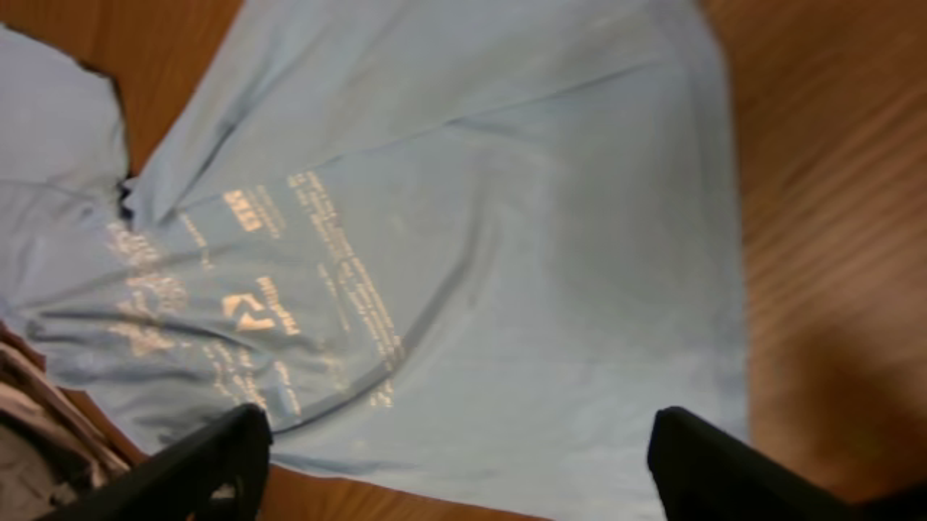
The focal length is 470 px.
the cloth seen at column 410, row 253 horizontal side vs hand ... Left
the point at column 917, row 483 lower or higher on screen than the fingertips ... Lower
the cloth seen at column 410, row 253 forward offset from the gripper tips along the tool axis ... 8.7 in
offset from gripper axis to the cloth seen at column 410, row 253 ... Left by 1.4 in, down by 2.3 in
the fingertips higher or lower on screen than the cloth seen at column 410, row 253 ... Lower
